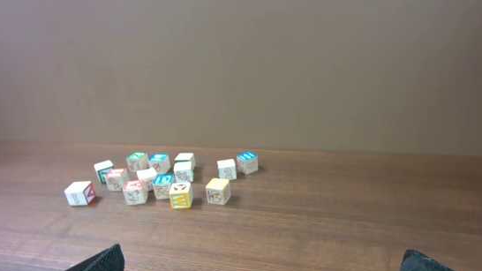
Input: To push the blue-edged cube at (248, 163) toward the white wooden cube at (136, 192), should I put my hand on the left or right side of the blue-edged cube at (248, 163), as seen from the camera?
Output: right
Input: Rotating the image by a half turn, which half holds the white wooden cube at (136, 192), right or left?
Output: right
